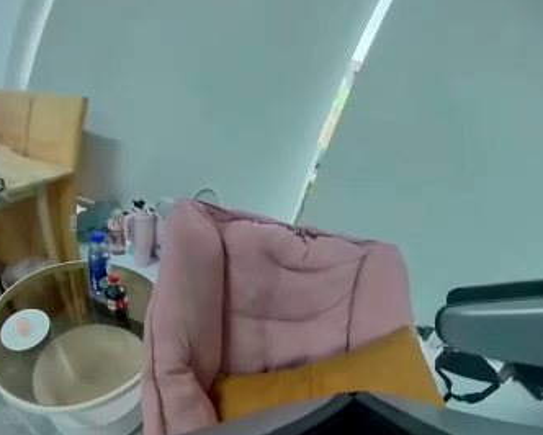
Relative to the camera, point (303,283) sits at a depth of 23 in.
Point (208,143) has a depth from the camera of 41 in.
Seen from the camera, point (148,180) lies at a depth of 46 in.
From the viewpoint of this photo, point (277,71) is 36 in away.
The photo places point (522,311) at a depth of 3 in.
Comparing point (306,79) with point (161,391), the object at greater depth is point (306,79).
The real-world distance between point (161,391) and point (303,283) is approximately 15 in.
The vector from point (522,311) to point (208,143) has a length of 43 in.
